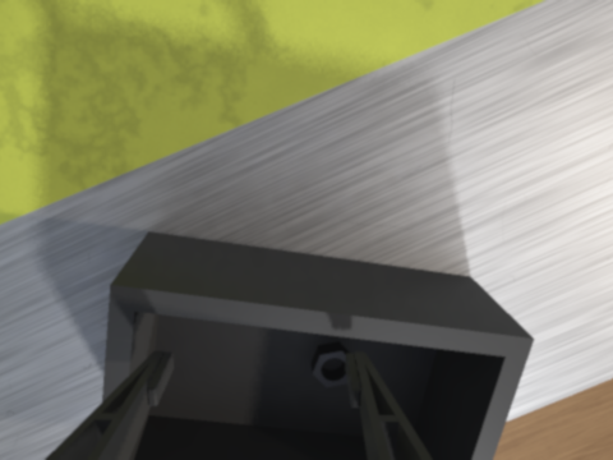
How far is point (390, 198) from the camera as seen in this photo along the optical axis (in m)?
0.16

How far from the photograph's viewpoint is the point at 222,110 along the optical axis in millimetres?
150

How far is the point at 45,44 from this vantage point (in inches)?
5.53

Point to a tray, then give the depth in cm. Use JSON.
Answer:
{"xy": [271, 369], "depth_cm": 17.5}

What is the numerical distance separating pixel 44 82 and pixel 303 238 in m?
0.09

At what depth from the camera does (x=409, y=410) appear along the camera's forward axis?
0.18 m

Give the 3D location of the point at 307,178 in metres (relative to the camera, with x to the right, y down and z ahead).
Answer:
(0.000, -0.016, 0.159)

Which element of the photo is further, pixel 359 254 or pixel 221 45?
pixel 359 254

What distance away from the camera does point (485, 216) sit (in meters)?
0.17

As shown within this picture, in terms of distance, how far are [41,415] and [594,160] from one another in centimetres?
20.8

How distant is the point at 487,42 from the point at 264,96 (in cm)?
6.8

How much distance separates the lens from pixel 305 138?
0.15 metres

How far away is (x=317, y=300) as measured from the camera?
132 mm

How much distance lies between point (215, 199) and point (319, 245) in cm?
3.7

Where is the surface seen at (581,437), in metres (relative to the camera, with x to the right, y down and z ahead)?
(0.736, 0.555, 1.357)

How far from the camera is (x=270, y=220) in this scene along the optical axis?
6.38 inches
